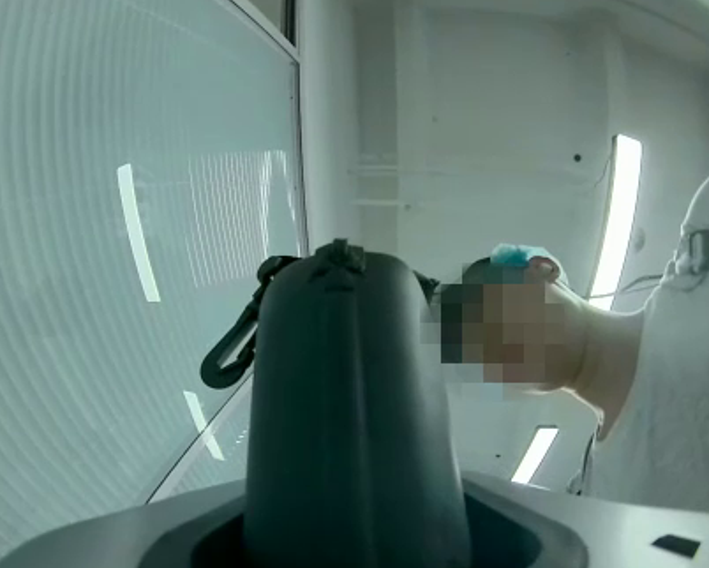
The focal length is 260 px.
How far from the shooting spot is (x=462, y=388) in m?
2.435

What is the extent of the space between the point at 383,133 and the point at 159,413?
7.271ft

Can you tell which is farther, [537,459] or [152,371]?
[537,459]

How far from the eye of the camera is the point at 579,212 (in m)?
1.686

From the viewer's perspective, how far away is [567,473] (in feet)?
7.146

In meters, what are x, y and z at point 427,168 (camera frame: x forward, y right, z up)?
(1.933, 0.525, 0.870)

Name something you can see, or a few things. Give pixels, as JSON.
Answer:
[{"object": "case", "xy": [350, 429]}]

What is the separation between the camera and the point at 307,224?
1186mm

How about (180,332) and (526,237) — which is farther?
(526,237)

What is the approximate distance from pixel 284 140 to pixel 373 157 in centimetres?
126.6

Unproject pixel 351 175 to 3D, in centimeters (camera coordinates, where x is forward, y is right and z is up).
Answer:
(192.8, -2.2, 78.4)

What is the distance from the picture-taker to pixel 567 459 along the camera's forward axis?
7.042 ft

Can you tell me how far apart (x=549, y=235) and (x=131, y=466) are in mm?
2513

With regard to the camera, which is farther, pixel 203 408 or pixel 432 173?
pixel 432 173

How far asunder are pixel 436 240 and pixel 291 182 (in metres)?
1.328

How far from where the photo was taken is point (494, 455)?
2.594 meters

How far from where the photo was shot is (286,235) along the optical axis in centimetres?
102.7

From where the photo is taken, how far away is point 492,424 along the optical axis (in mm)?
2461
